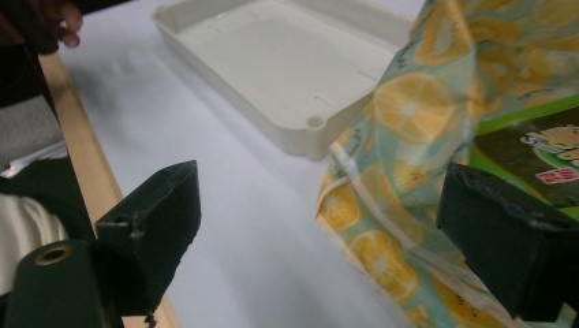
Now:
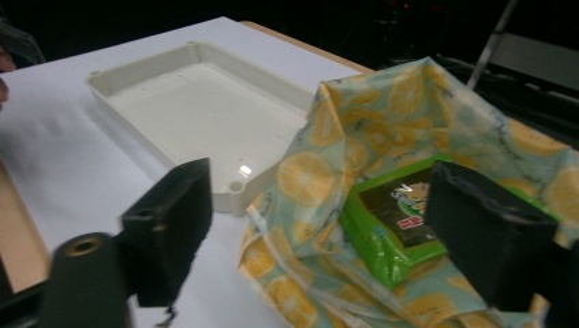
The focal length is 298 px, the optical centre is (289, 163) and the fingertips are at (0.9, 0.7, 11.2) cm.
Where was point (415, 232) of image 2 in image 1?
[567, 189]
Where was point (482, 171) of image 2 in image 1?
out of view
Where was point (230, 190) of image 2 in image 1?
[307, 126]
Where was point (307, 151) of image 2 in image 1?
[415, 71]
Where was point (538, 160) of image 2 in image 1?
out of view
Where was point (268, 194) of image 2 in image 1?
[355, 131]
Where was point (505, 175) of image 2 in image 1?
out of view
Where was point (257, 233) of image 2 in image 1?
[339, 178]
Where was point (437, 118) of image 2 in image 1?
out of view
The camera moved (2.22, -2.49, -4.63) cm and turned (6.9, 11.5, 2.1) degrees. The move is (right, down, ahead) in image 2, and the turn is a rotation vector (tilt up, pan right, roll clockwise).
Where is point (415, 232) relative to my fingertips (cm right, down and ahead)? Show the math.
In image 1: (567, 189)
Lens distortion: small
Corrected for the turn = (567, 189) rotated by (-6.9, -11.5, -2.1) degrees = (476, 211)
Disparity in x = 476 - 415 = 61 px
Pixels from centre = 476 - 289 = 187 px
Depth = (focal length * move right - pixels from centre * move ahead) / disparity = (298 * 2.22 - 187 * (-4.63)) / 61 = (661.56 - (-865.81)) / 61 = 1527.37 / 61 = 25.0 cm
Right of the camera = (x - centre x) * depth / focal length = (415 - 289) * 25.0 / 298 = 10.6 cm
Down from the camera = (y - centre y) * depth / focal length = (232 - 163) * 25.0 / 298 = 5.8 cm
Offset = (right, down, depth) - fingertips = (10.6, 5.8, 25.0) - (0.9, 0.7, 11.2) = (9.7, 5.1, 13.8) cm
Between the fingers? no
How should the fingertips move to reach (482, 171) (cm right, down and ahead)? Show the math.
In image 1: out of view, so can't triangulate
Depth ~ 30.0 cm
Right of the camera ~ 19.7 cm
Down from the camera ~ 0.8 cm
Offset = (right, down, depth) - fingertips = (19.7, 0.8, 30.0) - (0.9, 0.7, 11.2) = (18.8, 0.1, 18.8) cm
Between the fingers? no
